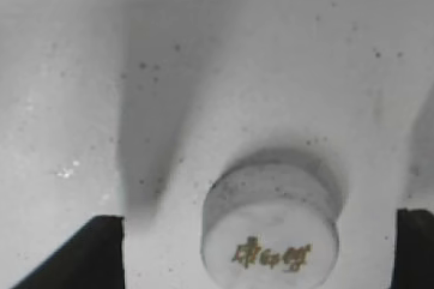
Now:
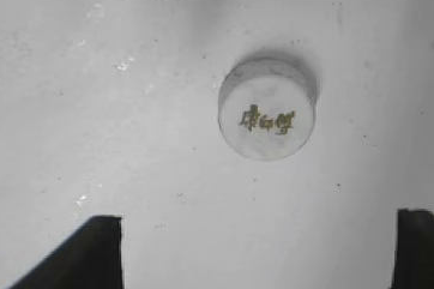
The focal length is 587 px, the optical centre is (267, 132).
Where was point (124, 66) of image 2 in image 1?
[66, 172]
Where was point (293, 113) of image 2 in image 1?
[308, 246]
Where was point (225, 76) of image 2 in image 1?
[212, 184]
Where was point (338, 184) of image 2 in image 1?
out of view
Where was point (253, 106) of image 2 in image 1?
[251, 238]
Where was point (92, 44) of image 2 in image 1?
[19, 146]
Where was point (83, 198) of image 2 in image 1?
out of view
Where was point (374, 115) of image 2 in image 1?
hidden
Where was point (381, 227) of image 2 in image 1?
out of view
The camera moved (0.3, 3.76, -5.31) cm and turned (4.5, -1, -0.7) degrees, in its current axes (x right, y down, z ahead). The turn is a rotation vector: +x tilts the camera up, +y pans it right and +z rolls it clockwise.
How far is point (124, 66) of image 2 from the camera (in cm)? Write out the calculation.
In image 1: (66, 172)
Lens distortion: small
Corrected for the turn = (66, 172) rotated by (-4.5, 1, 0.7) degrees = (75, 216)
Parallax in y = 216 − 66 = 150 px
Pixels from centre = 216 − 132 = 84 px
Depth = (focal length × move down − pixels from centre × move ahead) ÷ parallax = (587 × 3.76 − 84 × (-5.31)) ÷ 150 = (2207.12 − (-446.04)) ÷ 150 = 2653.16 ÷ 150 = 17.7 cm
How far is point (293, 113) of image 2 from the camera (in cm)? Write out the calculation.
In image 1: (308, 246)
Lens distortion: small
Corrected for the turn = (308, 246) rotated by (-4.5, 1, 0.7) degrees = (317, 295)
Parallax in y = 295 − 113 = 182 px
Pixels from centre = 295 − 132 = 163 px
Depth = (focal length × move down − pixels from centre × move ahead) ÷ parallax = (587 × 3.76 − 163 × (-5.31)) ÷ 182 = (2207.12 − (-865.53)) ÷ 182 = 3072.65 ÷ 182 = 16.9 cm
